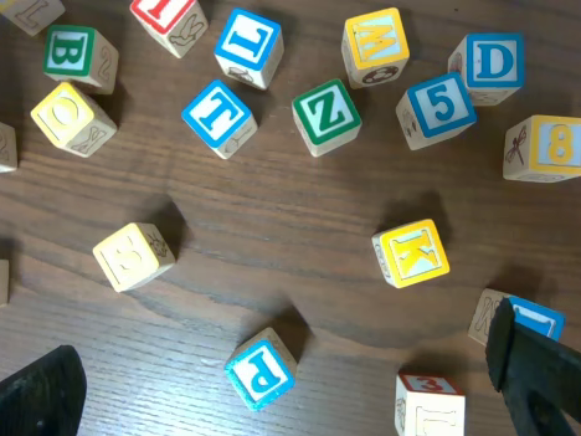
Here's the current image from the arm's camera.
To line the gripper up with the cube at (549, 142), it should move 0.143 m right and 0.022 m up.
The forward offset of the cube at (549, 142) from the gripper's fingertips along the gripper's axis is 0.138 m.
